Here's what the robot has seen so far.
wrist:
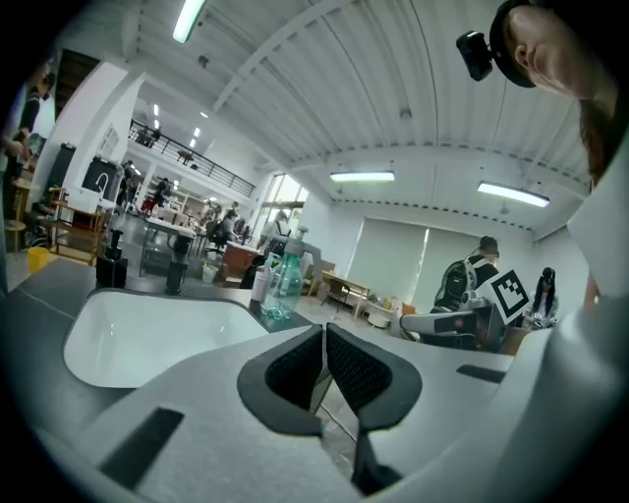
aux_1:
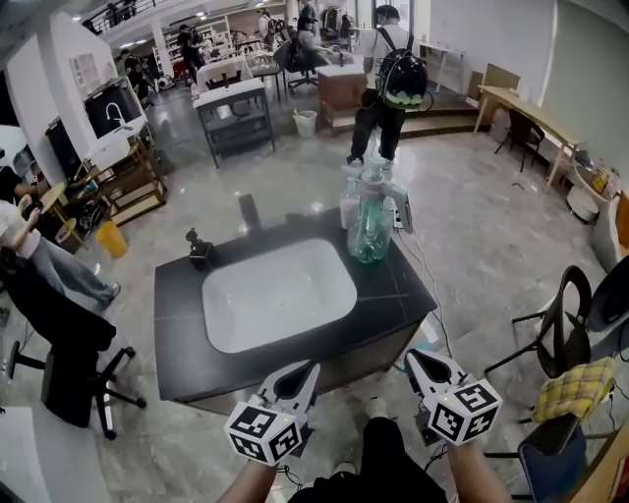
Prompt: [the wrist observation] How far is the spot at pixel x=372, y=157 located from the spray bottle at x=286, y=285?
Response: 7.8 ft

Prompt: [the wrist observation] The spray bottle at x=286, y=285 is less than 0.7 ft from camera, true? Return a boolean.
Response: False

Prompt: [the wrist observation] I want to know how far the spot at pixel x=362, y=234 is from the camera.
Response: 12.8 ft

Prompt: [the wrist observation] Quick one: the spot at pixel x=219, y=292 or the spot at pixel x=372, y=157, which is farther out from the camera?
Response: The spot at pixel x=372, y=157

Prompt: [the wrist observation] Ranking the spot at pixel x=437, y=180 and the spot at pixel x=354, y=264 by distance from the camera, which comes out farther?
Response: The spot at pixel x=354, y=264

